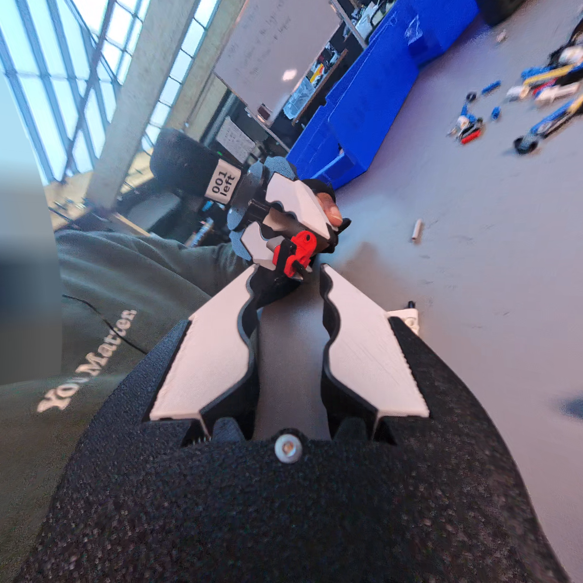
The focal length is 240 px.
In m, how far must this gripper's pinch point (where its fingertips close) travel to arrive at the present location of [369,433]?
0.104

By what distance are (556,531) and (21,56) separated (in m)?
6.756

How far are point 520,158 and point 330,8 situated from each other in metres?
2.549

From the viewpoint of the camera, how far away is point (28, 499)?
0.545 feet

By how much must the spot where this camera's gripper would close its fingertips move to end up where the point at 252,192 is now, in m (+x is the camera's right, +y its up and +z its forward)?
(-0.037, 0.080, 0.081)

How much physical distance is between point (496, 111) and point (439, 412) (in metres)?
0.300

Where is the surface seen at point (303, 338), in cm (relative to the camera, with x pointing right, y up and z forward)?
(1.4, -5.4, 28.2)

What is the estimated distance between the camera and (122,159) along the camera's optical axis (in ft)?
15.412

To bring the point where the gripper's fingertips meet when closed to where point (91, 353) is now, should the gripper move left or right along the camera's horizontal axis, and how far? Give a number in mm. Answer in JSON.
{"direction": "left", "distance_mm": 190}

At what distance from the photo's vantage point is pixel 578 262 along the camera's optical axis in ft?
0.407

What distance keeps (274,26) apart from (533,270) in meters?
2.617

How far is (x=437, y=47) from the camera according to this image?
16.57 inches

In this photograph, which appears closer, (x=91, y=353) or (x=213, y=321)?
(x=213, y=321)

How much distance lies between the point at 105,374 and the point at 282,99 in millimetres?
2543

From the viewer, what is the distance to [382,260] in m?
0.249

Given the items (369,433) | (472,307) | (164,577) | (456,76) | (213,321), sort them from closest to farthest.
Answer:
(164,577)
(369,433)
(213,321)
(472,307)
(456,76)

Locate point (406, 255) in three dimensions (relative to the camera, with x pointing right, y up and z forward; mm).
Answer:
(106, 33, 225)

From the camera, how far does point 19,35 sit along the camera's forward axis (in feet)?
12.002

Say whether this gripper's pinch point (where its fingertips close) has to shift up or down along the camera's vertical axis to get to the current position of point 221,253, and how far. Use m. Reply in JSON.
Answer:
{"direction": "up", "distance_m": 0.058}

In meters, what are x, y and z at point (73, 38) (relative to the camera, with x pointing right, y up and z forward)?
(-3.723, 4.325, 4.180)

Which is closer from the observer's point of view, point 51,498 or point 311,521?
point 311,521

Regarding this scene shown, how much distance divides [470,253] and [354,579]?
19.5 centimetres

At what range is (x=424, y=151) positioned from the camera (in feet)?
0.990

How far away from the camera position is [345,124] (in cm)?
37.6

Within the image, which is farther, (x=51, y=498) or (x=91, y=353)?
(x=91, y=353)

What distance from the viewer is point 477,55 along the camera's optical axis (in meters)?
0.330

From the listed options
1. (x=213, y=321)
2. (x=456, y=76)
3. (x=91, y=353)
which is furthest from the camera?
(x=456, y=76)
